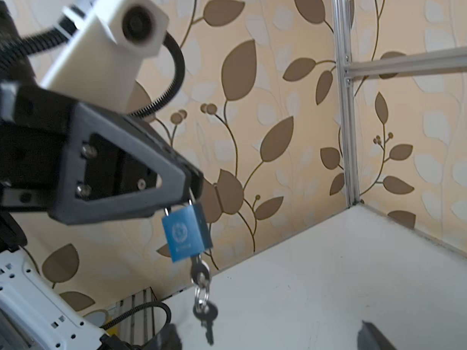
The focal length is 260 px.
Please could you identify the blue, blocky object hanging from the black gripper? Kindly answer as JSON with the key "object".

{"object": "padlock"}

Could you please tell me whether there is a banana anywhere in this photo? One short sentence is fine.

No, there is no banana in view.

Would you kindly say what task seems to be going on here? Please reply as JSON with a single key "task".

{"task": "A robot arm is holding up a padlock with keys hanging from it, apparently lifting or moving it."}

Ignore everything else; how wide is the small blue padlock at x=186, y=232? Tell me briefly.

Around 1.0 inches, I'd say.

